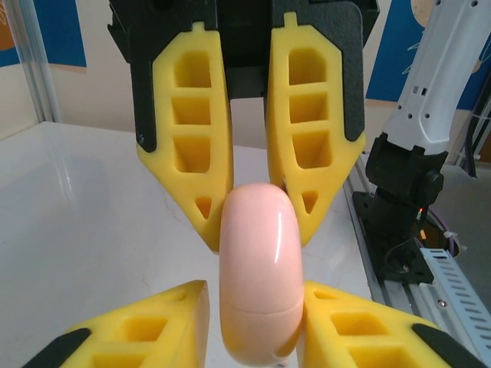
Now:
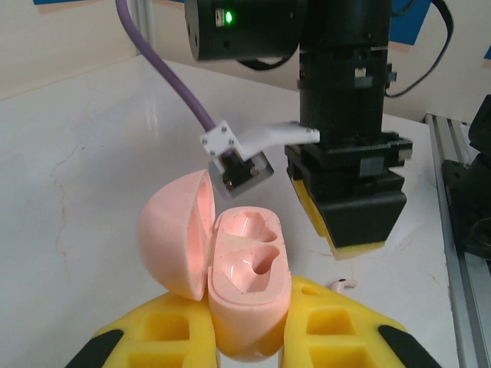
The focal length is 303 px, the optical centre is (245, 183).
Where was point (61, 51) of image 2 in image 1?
out of view
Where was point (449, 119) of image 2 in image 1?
hidden
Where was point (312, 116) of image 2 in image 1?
moved
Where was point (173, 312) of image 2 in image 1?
moved
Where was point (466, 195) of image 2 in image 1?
[376, 224]
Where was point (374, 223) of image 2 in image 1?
moved
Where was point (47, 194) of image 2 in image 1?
out of view
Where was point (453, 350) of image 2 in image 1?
out of view
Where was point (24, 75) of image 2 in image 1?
out of view
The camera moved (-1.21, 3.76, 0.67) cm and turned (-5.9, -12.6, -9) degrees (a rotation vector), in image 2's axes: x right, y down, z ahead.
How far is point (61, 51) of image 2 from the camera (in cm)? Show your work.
Match in image 1: out of view, so can't triangulate
Depth: about 62.7 cm
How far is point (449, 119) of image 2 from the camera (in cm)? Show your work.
Match in image 1: hidden, so can't triangulate
Depth: about 63.3 cm
